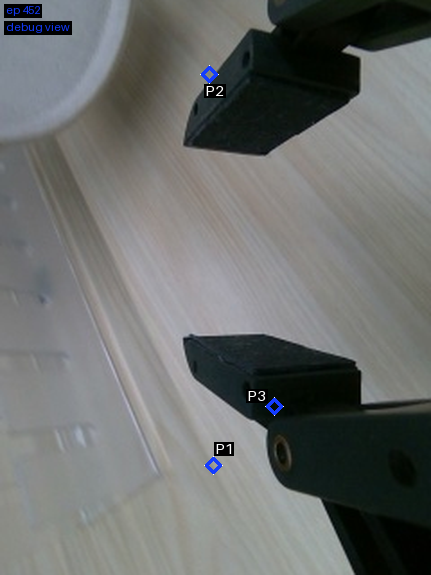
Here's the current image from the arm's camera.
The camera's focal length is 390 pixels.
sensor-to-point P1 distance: 18.2 centimetres
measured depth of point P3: 7.6 centimetres
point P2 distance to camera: 20.4 centimetres
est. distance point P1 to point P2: 19.8 centimetres
